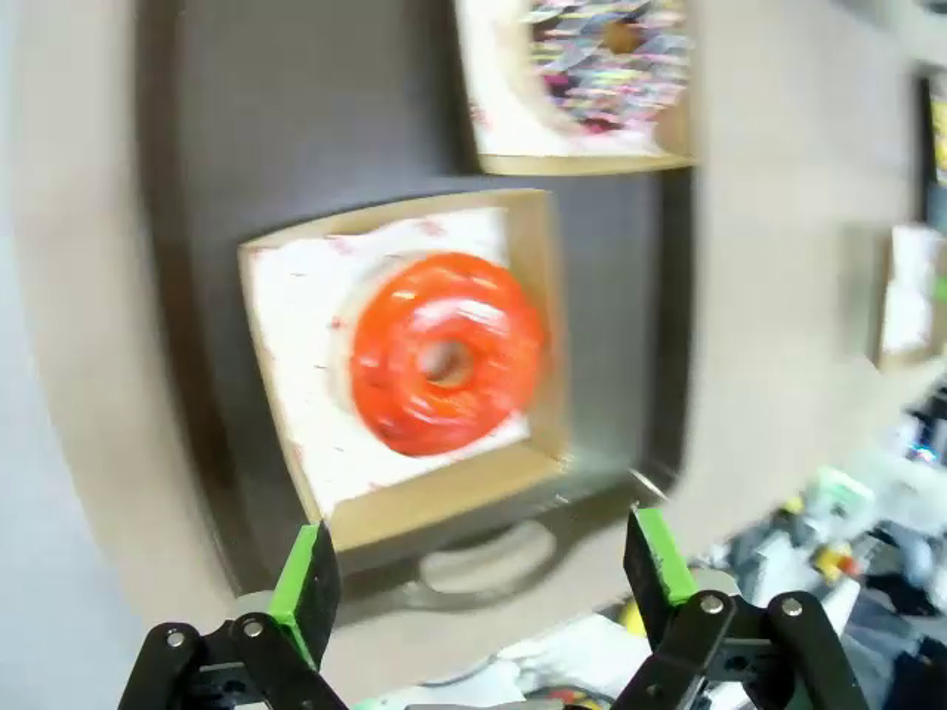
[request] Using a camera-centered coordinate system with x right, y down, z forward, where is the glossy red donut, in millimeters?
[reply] -5, -25, 224
